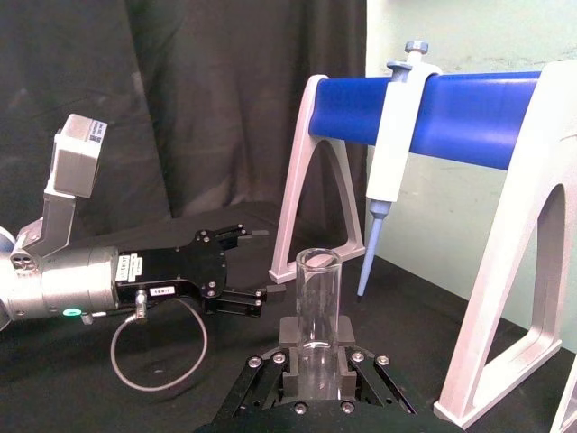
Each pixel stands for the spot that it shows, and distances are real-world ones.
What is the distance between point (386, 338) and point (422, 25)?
62.2 centimetres

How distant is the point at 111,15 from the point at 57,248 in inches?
19.19

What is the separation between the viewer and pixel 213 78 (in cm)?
71.0

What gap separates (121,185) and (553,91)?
2.197 feet

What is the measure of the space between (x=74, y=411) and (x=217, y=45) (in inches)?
25.08

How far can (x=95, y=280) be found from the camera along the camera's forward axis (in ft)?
0.98

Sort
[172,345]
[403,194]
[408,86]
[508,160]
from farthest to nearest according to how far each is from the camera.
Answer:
1. [403,194]
2. [172,345]
3. [408,86]
4. [508,160]

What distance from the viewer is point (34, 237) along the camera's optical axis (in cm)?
26.5

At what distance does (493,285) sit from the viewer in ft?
0.85

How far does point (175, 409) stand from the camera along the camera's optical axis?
0.32 meters

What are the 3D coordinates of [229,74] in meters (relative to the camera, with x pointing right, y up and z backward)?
(-0.119, 0.291, -0.721)

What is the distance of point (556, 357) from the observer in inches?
14.30

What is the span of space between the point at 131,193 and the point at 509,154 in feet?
2.11

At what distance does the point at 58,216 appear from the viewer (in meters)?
0.25

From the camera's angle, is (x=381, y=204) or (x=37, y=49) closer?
(x=381, y=204)

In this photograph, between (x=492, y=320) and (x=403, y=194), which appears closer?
(x=492, y=320)

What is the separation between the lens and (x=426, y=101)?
1.012ft

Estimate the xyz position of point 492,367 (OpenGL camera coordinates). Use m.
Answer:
(0.195, -0.143, -0.334)

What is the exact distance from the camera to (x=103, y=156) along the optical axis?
25.46 inches

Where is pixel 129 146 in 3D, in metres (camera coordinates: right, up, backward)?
(-0.298, 0.133, -0.665)

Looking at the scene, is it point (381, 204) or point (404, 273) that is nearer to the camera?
point (381, 204)

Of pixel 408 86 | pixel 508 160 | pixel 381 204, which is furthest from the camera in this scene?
pixel 381 204

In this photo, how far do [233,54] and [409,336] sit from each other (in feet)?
2.00
